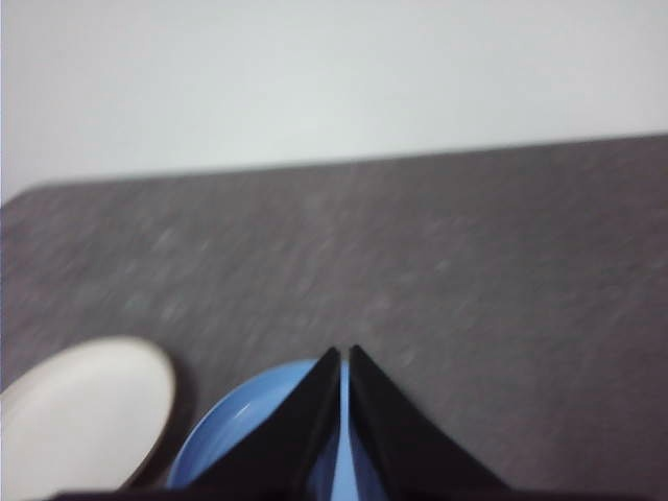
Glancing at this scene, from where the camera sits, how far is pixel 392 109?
0.715 meters

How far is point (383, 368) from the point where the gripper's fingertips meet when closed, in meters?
0.329

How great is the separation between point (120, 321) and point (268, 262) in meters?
0.189

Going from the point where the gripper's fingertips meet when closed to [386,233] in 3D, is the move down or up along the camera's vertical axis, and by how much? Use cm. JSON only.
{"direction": "up", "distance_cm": 5.0}

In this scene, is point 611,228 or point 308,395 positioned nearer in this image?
point 308,395

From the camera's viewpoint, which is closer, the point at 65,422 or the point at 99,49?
the point at 65,422

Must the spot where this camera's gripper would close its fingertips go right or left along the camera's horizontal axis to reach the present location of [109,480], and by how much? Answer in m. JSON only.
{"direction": "left", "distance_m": 0.197}

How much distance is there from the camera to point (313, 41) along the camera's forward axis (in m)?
0.674

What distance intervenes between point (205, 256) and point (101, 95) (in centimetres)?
37.6

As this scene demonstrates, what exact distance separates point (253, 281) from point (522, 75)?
0.460 meters

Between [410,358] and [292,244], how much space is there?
0.819 feet

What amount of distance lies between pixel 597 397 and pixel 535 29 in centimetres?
46.9

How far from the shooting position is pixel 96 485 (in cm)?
39.4

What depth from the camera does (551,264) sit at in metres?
0.505

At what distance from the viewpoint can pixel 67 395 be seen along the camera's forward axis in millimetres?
483

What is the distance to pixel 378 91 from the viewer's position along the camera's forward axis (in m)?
0.703

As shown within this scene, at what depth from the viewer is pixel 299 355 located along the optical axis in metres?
0.472

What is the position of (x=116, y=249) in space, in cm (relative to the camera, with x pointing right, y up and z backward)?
(-33.5, -0.1, -70.1)

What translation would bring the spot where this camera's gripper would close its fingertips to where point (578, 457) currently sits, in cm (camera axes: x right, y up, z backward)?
(17.1, -12.3, -22.1)

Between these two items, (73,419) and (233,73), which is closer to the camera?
(73,419)

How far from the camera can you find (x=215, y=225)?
0.700 meters

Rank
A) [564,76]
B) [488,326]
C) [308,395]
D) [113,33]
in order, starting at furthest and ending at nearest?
1. [113,33]
2. [564,76]
3. [488,326]
4. [308,395]

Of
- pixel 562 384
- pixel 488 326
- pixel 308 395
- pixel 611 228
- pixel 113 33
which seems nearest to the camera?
pixel 308 395

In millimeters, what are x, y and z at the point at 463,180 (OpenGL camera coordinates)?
(173, 98, -670)

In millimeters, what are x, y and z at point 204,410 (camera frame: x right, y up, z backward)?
(-129, -152, -442)

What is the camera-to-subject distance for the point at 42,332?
0.580 metres

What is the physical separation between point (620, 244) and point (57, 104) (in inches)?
34.96
